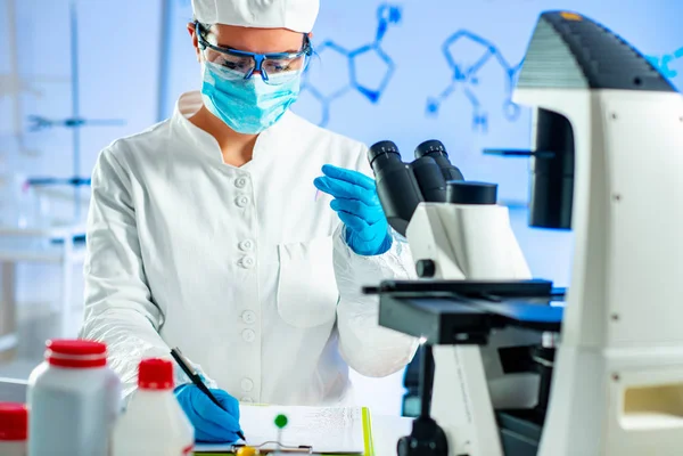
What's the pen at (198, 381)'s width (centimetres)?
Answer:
0.9 centimetres
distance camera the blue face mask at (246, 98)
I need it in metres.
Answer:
1.818 metres
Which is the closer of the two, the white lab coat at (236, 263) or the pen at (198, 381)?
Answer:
the pen
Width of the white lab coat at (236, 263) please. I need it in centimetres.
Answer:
47.4 centimetres
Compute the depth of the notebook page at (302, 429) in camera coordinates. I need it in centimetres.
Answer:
149.9 centimetres
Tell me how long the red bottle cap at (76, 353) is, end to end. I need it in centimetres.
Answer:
5.6 centimetres
